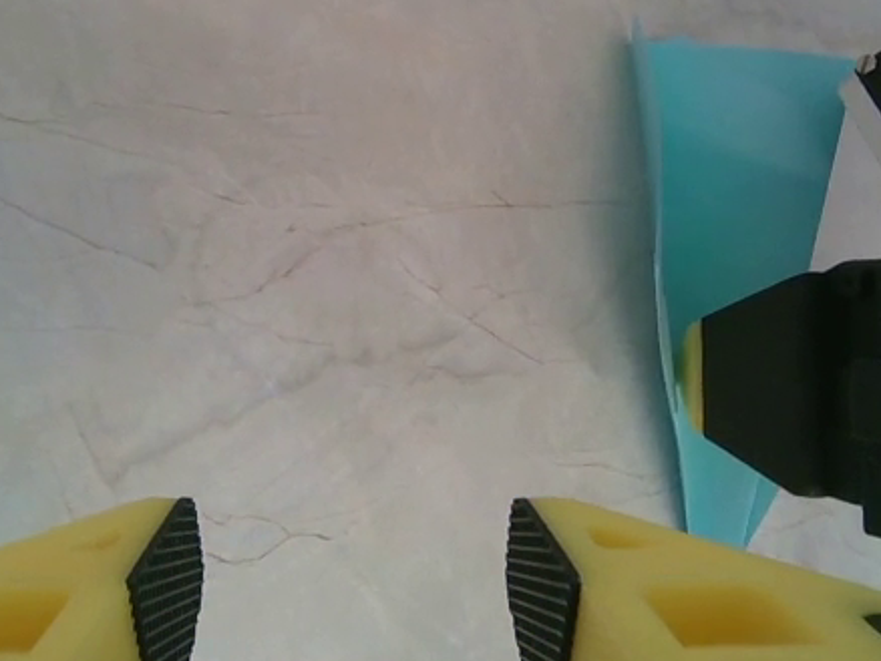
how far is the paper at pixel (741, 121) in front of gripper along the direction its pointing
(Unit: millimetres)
Around 217 mm forward.
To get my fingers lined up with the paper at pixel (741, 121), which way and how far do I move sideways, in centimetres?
14.8 cm to the right, approximately.
